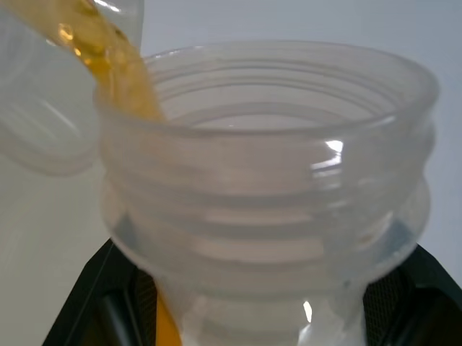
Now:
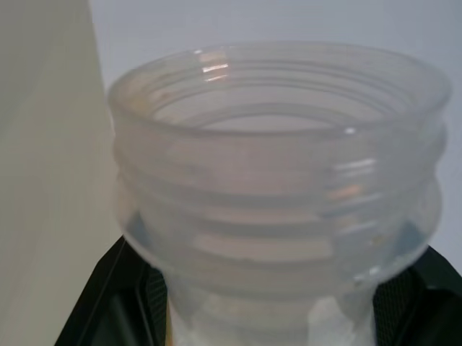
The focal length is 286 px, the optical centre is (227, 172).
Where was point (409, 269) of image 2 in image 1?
on the gripper
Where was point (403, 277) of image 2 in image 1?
on the gripper
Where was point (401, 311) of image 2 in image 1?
on the gripper
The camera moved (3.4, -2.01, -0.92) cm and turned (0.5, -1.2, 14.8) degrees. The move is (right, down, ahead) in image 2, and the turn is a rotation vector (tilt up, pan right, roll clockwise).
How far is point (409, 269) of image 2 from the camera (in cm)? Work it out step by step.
Same point in image 1: it moves with the camera, so can't triangulate
Depth by eye ≈ 6.7 cm
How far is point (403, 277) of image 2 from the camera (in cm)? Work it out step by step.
Same point in image 1: it moves with the camera, so can't triangulate
Depth by eye ≈ 6.9 cm
